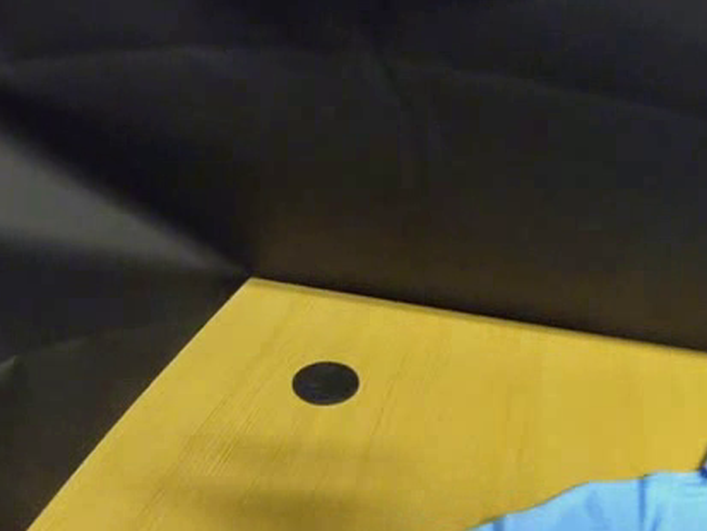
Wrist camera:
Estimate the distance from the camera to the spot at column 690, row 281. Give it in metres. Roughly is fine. around 0.36 meters
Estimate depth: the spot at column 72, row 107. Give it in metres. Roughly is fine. around 0.39 meters
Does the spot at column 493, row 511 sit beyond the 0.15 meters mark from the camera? yes
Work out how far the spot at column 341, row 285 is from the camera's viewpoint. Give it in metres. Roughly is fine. around 0.49 meters
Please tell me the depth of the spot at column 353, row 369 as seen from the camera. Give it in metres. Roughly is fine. around 0.44 meters
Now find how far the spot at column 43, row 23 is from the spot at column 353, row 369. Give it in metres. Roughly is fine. around 0.41 meters
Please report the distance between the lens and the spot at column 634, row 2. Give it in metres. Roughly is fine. around 0.24 meters
